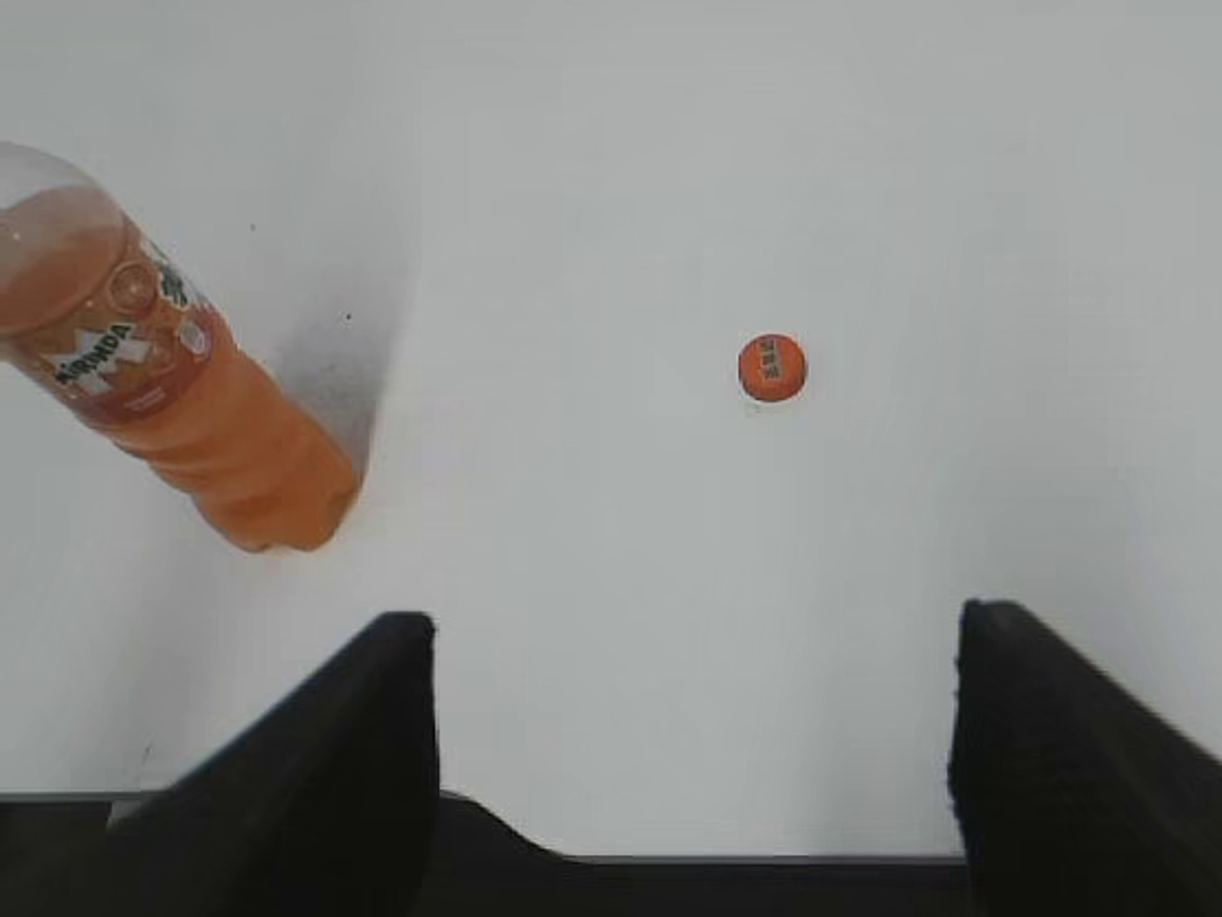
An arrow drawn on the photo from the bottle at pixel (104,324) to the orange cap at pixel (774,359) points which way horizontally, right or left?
right
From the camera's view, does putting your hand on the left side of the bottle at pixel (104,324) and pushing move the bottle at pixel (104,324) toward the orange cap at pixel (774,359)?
yes
